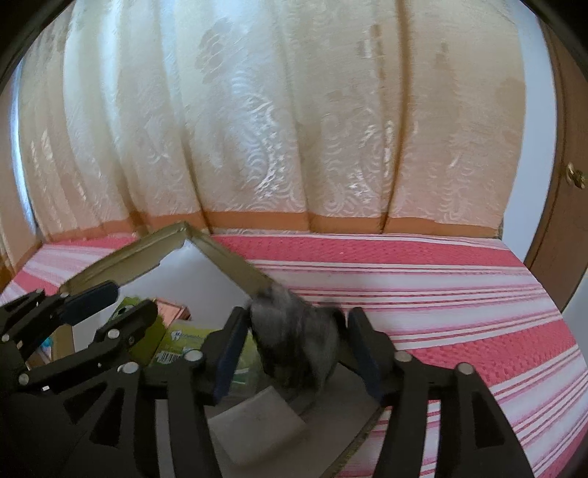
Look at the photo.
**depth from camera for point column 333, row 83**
0.205 m.

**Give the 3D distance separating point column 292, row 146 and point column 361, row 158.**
0.086 m.

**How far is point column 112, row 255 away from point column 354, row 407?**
0.289 m.

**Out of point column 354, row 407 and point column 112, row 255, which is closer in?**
Point column 354, row 407.

